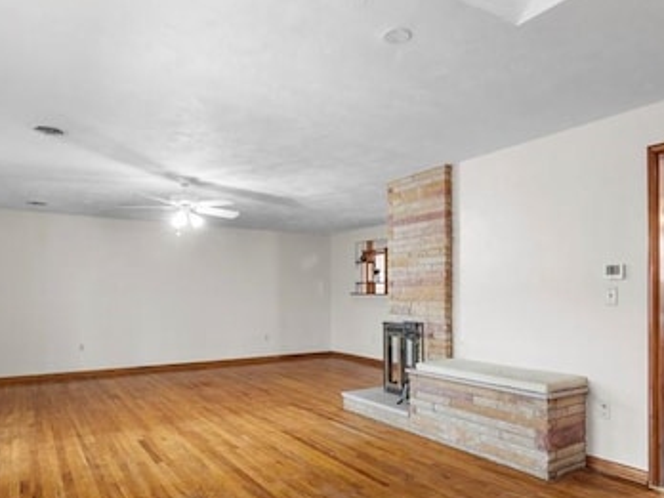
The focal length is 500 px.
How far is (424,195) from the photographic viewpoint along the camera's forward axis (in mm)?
5358

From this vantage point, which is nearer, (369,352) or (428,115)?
(428,115)

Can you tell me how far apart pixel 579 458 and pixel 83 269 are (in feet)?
24.1

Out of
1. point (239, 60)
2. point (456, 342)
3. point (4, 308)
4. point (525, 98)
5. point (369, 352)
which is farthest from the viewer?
point (369, 352)

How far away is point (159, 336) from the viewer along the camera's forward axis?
846 centimetres

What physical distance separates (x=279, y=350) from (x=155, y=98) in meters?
6.86

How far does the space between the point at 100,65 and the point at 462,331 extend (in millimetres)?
3743

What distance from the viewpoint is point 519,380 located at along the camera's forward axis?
3701 mm

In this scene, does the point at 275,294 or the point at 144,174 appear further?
the point at 275,294

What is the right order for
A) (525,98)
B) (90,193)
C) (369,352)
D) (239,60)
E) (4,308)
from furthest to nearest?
(369,352), (4,308), (90,193), (525,98), (239,60)

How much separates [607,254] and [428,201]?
1990mm

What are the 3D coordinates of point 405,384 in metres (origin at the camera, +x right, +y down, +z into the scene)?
(0.82, 1.52, 5.45)

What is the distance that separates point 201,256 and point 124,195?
8.88ft

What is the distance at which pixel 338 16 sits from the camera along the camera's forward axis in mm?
2390

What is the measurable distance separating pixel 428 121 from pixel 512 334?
202 centimetres

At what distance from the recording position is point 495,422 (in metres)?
3.79

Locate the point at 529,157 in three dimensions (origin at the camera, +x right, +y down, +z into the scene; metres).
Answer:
(1.67, -0.75, 4.31)

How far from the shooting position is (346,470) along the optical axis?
3628 mm

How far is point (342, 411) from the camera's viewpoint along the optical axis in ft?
18.1

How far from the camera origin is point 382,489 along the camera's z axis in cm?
326

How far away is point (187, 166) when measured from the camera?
16.5ft

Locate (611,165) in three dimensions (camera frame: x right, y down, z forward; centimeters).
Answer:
(204, -59, 369)

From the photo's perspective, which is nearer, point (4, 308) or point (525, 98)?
point (525, 98)
